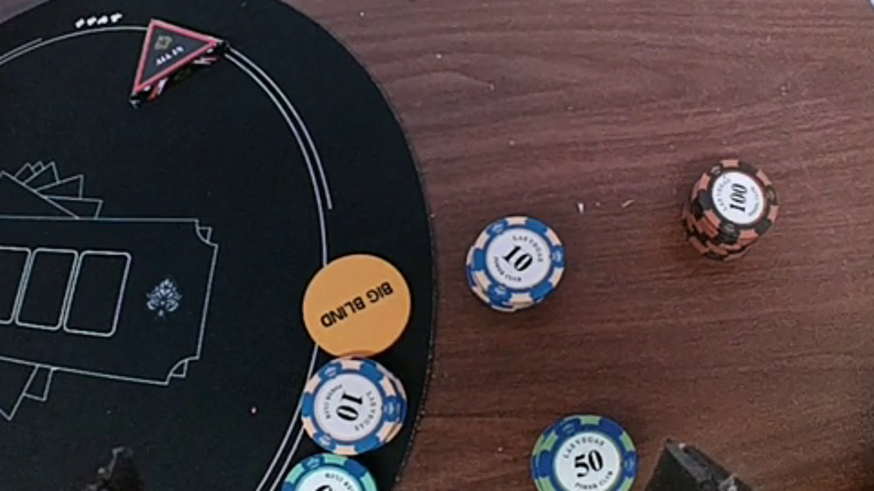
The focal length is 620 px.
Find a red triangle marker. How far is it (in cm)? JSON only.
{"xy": [175, 57], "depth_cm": 35.7}
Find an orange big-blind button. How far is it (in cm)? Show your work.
Location: (357, 304)
Edges: (302, 304), (411, 304)
Apparent span = 411 − 302 = 109 px
Actual span ≈ 4.9 cm
Depth = focal length × actual span / apparent span = 620 × 4.9 / 109 = 27.9 cm
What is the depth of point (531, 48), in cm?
34.1
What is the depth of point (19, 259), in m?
0.309
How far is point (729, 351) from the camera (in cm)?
23.8
